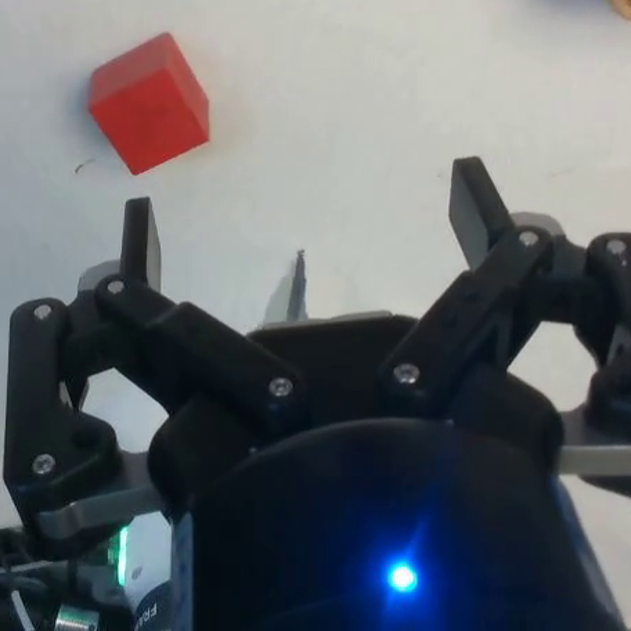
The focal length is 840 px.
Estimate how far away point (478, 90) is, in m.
0.50
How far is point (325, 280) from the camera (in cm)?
58.3
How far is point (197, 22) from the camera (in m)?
0.47
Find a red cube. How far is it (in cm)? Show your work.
Pixel: (148, 104)
Edge pixels: (121, 56), (177, 155)
Apparent size = sqrt((177 - 121)^2 + (155 - 56)^2) = 114 px
Physical size: about 6.5 cm
Distance from the camera = focal length * physical size / apparent size = 840 * 6.5 / 114 = 47.9 cm
